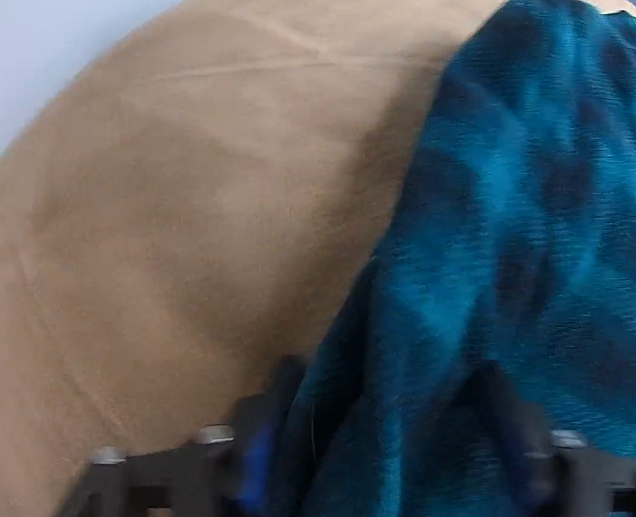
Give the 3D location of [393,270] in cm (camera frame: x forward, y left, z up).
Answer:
(10.2, -2.1, -0.3)

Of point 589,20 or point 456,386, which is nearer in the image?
point 456,386

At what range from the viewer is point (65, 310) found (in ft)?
0.477

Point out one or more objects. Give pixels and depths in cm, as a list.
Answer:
- garment [594,222]: 11.6 cm

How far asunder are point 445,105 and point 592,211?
0.074 m

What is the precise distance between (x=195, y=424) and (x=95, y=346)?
5.7 centimetres

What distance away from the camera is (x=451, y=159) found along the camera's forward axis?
120 millimetres

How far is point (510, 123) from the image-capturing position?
5.03 inches

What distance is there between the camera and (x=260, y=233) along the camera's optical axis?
15.3cm

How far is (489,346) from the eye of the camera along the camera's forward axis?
0.105 metres

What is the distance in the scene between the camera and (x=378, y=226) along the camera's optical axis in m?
0.151

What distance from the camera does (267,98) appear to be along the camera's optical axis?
0.586 ft

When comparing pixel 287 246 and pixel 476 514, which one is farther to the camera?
pixel 287 246

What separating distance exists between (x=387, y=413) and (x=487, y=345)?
4.2cm

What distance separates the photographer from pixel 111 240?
0.156 metres

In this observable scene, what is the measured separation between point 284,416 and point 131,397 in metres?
0.082

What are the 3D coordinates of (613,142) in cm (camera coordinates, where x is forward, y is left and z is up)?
(12.5, -13.3, 5.5)

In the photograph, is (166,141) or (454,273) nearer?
(454,273)
